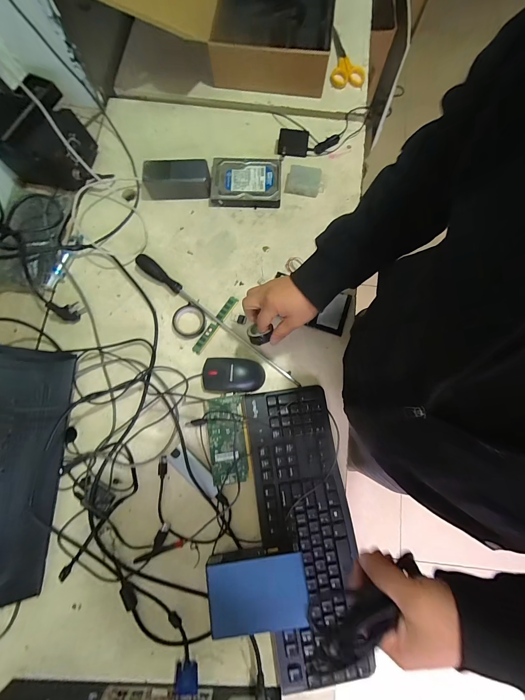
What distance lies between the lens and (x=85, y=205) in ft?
1.886

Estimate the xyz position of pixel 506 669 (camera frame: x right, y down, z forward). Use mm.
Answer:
(189, 248, 224)

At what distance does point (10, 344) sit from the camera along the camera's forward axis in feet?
1.722

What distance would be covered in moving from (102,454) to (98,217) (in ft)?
1.504

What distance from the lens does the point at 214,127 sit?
63.4cm

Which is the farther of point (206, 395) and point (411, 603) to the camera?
point (206, 395)

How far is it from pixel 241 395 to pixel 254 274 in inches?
9.53

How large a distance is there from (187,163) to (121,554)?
0.706 meters

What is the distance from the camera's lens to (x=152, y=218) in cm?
59.7

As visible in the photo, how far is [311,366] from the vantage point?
544mm

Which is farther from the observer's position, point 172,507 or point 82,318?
point 82,318

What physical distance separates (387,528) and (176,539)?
1.032m

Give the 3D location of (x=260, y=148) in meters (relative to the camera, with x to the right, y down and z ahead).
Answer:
(-0.004, -0.441, 0.633)

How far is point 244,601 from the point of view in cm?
40.4

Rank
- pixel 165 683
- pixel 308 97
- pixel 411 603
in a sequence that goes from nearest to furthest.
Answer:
pixel 411 603 < pixel 165 683 < pixel 308 97

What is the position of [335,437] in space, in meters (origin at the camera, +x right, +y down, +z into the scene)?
(0.128, 0.154, 0.507)

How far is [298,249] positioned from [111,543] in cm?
61.5

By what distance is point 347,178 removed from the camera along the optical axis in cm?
62.1

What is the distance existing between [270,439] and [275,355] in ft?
0.497

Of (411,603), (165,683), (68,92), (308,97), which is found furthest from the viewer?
(308,97)

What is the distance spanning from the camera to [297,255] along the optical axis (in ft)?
1.938

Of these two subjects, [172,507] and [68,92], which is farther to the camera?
[68,92]

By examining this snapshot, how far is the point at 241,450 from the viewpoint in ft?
1.617
